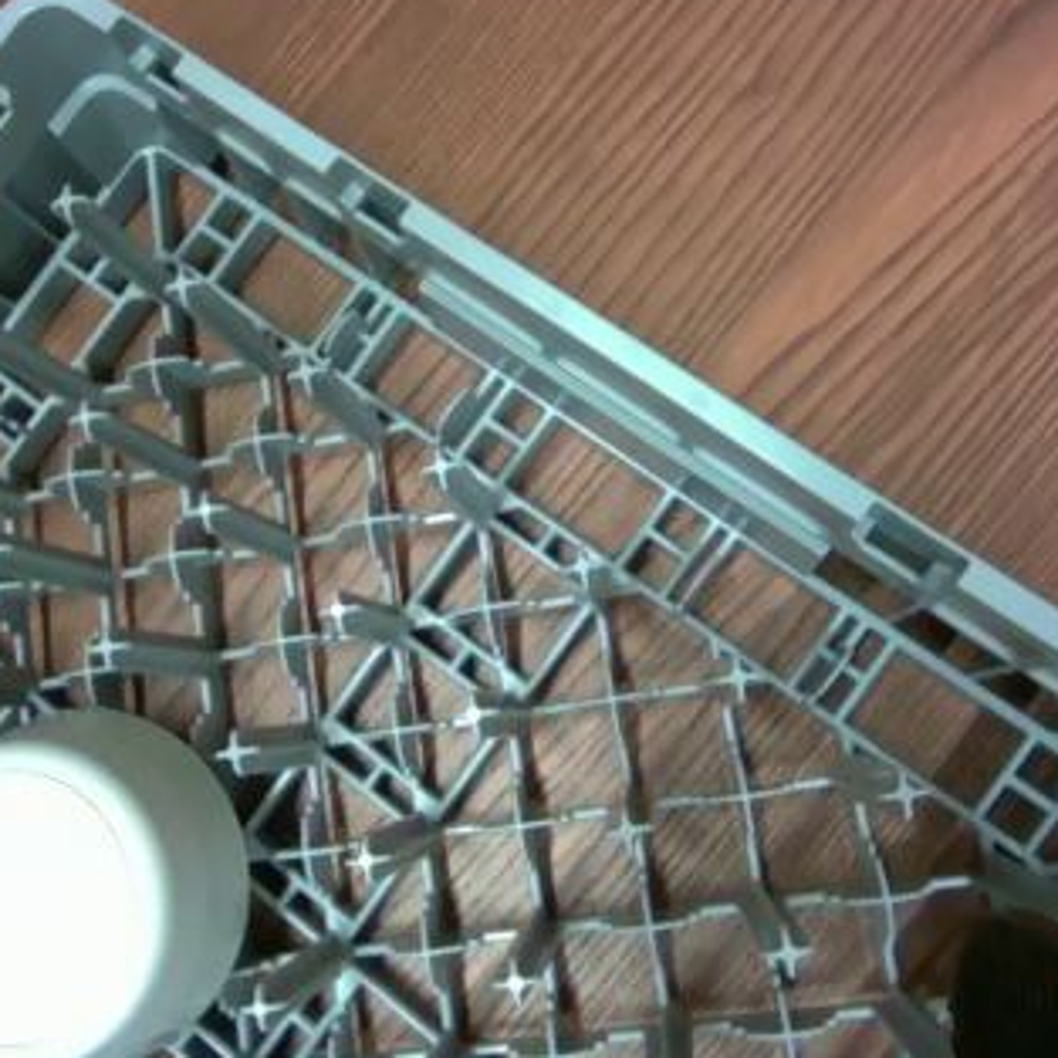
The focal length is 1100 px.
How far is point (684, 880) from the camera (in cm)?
38.0
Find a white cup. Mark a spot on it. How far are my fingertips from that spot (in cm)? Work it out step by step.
Where the fingertips would meet: pixel (438, 963), depth ≈ 9.5 cm
White cup: pixel (62, 863), depth ≈ 32.5 cm
Ahead = object depth - fingertip depth = 32.5 - 9.5 = 23.0 cm
Right of the fingertips ≈ -11.2 cm
Down from the fingertips ≈ 5.5 cm
Straight-line distance = √(ahead² + right² + down²) = √(23.0² + (-11.2)² + 5.5²) = 26.2 cm
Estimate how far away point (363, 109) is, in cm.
45.0
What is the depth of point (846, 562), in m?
0.375
